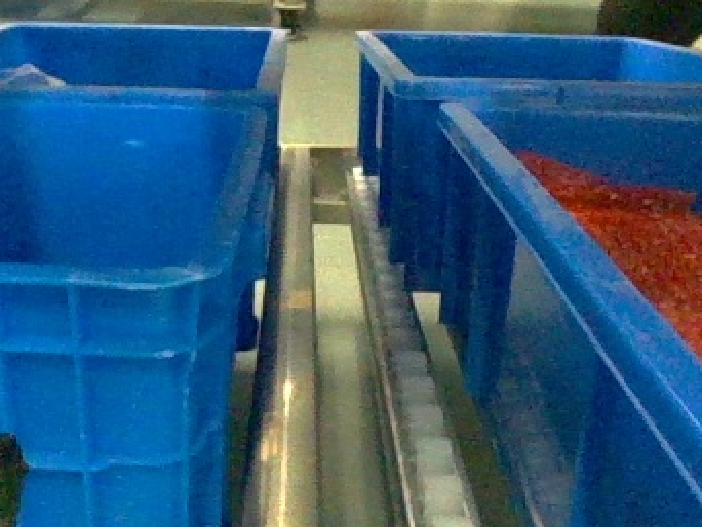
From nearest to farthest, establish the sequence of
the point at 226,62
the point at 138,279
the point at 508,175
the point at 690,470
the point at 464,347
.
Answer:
1. the point at 690,470
2. the point at 138,279
3. the point at 508,175
4. the point at 464,347
5. the point at 226,62

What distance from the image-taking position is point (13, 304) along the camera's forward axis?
0.269 m

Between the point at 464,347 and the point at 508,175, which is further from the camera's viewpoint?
the point at 464,347

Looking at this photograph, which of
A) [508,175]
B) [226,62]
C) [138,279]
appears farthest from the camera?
[226,62]

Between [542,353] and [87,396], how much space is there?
0.225 metres

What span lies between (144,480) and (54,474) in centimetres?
3.3

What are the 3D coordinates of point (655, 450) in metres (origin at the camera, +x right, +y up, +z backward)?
(0.094, -0.059, -0.266)

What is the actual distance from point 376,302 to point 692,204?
247 mm

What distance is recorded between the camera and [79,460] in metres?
0.292

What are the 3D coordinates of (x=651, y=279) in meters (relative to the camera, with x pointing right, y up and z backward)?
(0.167, -0.009, -0.478)

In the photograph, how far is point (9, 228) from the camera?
1.929 ft

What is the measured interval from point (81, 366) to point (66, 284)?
3.2cm

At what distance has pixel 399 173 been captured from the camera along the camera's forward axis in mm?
662

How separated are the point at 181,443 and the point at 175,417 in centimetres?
1.2

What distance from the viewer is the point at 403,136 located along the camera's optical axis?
2.115 feet

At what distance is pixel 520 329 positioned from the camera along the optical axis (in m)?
0.449

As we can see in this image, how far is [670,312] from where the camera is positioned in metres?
0.420

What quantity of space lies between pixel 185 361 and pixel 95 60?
2.655 feet

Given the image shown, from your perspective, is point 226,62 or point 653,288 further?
point 226,62

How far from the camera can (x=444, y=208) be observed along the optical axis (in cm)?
62.2

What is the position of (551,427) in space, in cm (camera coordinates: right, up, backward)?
(9.4, -7.9, -40.2)

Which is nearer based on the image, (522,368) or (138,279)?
(138,279)

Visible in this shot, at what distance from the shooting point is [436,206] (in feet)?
2.111
